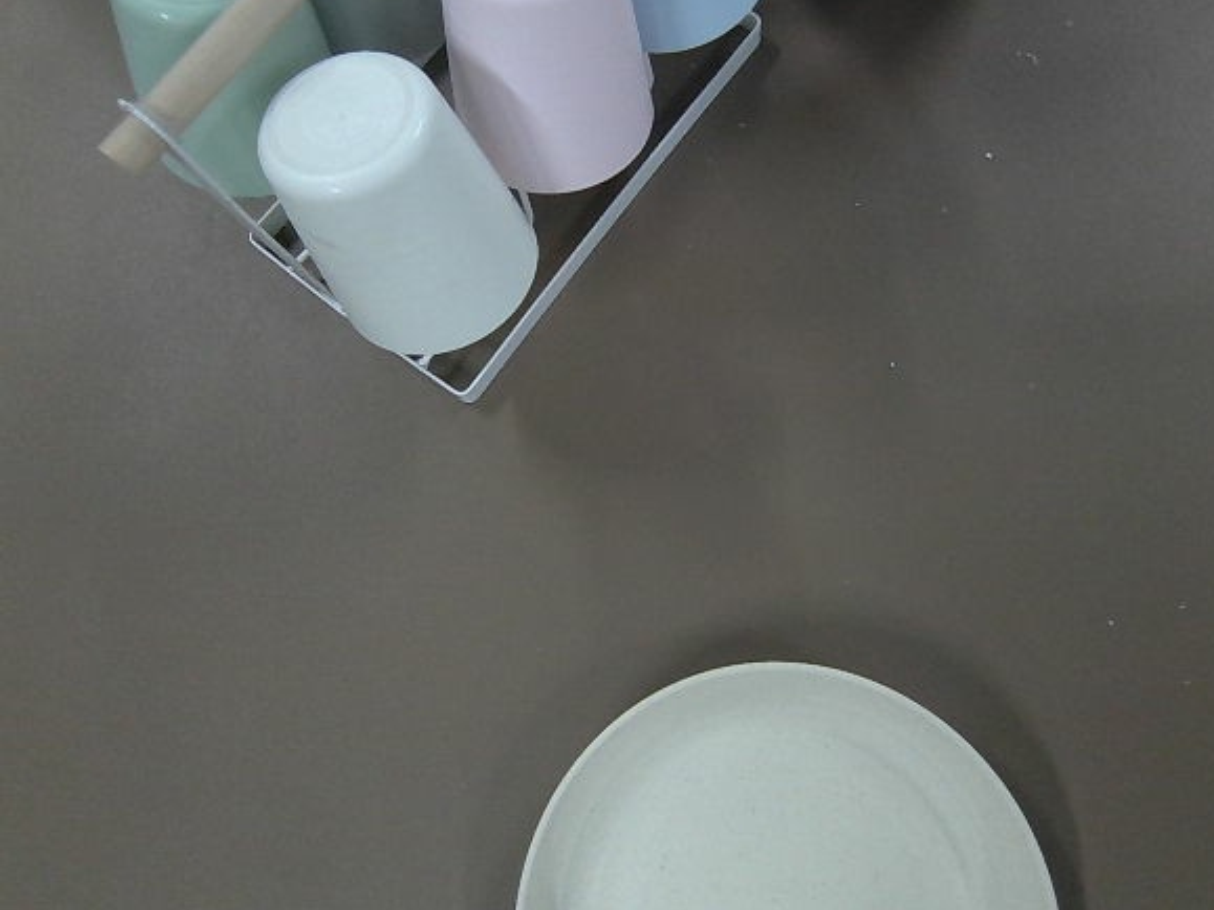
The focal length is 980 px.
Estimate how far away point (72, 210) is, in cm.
47.0
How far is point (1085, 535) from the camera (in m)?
0.41
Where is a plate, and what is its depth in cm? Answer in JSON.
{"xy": [789, 802], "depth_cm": 38.7}
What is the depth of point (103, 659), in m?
0.42
